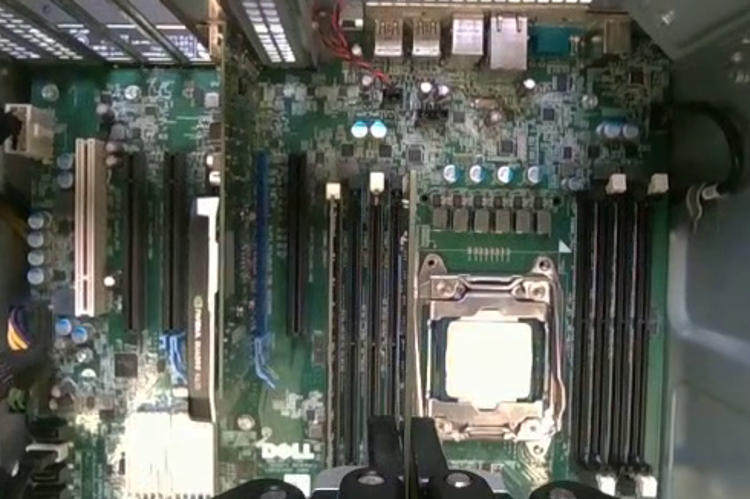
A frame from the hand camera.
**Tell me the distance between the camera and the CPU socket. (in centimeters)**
Around 29.8 cm.

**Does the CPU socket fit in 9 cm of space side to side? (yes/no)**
Yes.

